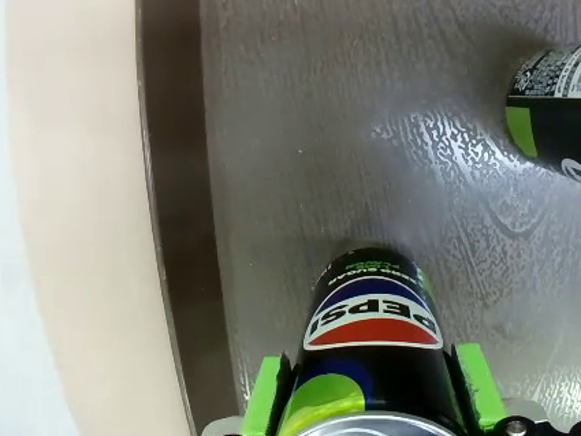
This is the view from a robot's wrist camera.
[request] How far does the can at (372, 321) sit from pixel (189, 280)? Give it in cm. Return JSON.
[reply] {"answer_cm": 9.8}
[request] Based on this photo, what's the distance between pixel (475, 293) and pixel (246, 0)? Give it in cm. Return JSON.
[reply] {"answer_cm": 16.3}
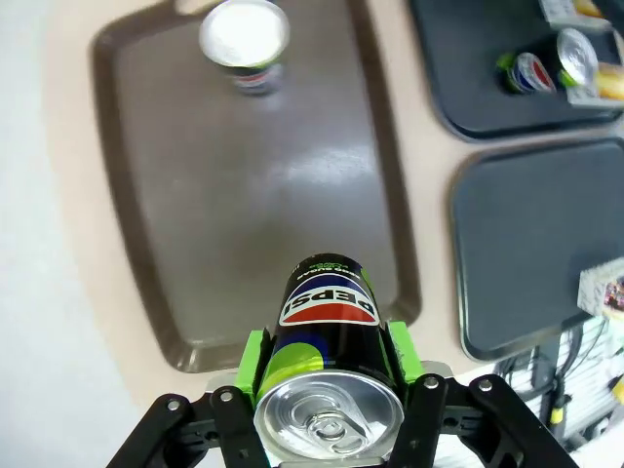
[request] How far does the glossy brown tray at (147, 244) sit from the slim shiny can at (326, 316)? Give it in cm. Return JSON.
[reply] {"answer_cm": 28.0}
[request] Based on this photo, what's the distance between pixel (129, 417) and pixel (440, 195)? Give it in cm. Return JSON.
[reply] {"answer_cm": 50.0}
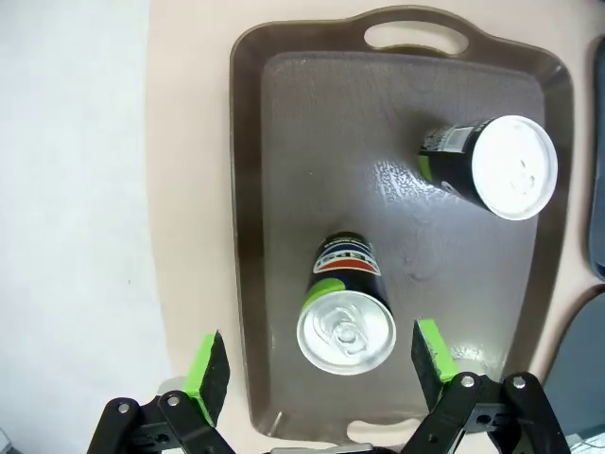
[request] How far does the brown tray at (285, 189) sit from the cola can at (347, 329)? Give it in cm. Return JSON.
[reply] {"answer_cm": 13.8}
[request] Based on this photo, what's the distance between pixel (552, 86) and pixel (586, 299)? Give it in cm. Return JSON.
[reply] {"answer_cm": 22.8}
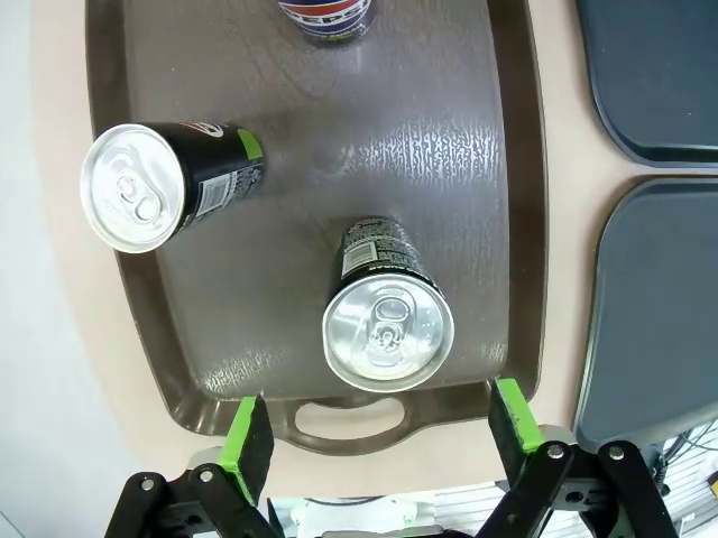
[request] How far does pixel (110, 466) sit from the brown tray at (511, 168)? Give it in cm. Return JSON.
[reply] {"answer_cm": 49.0}
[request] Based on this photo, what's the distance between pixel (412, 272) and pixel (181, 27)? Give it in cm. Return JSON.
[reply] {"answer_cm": 22.6}
